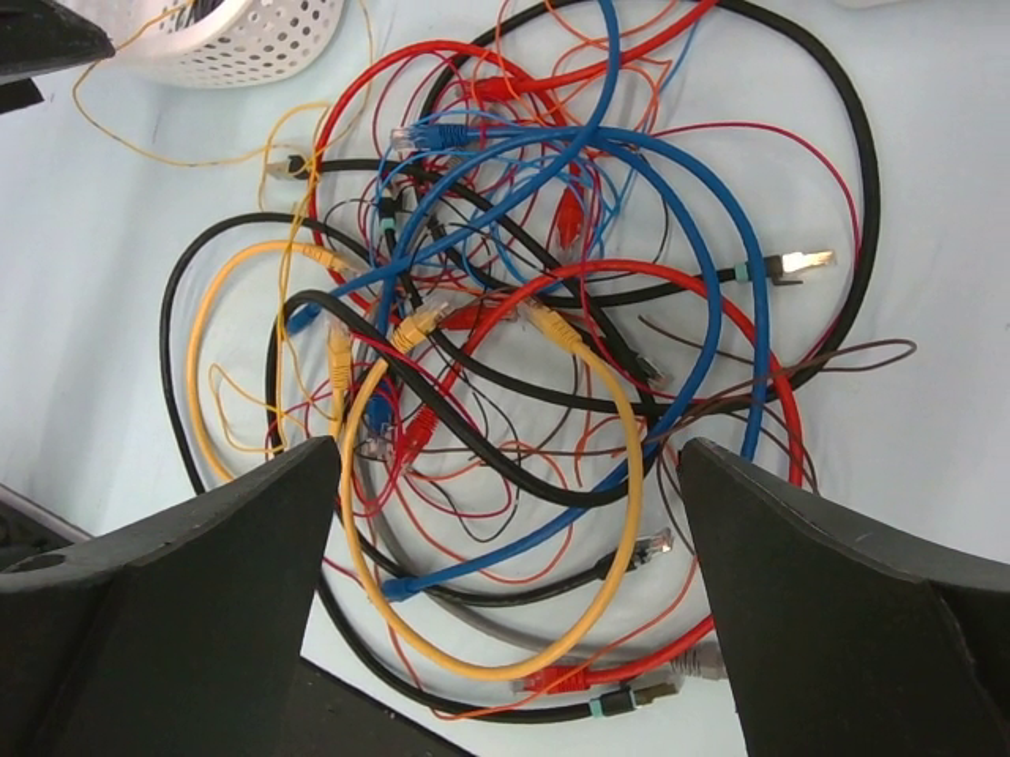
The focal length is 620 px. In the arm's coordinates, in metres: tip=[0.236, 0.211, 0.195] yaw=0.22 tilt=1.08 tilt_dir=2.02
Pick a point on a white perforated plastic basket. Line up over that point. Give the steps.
White perforated plastic basket: at (250, 40)
Going straight down, the gripper lands at: (627, 458)
Gap right in the picture ≈ -0.212 m
Gap up in the picture ≈ 0.249 m
Picture right, in the arm's axes = (cos(yaw), sin(yaw)) = (cos(0.22), sin(0.22)) = (0.976, 0.218)
Picture up, in the arm's axes = (-sin(yaw), cos(yaw)) = (-0.218, 0.976)
Move = gap right × picture right + gap up × picture up = -0.212 × (0.976, 0.218) + 0.249 × (-0.218, 0.976) = (-0.261, 0.197) m
New position = tip + move = (0.236, 0.211) + (-0.261, 0.197) = (-0.025, 0.408) m
Distance to move = √((-0.261)² + 0.197²) = 0.327 m
Lined up already (within 0.02 m)? 0.327 ≥ 0.02, so no
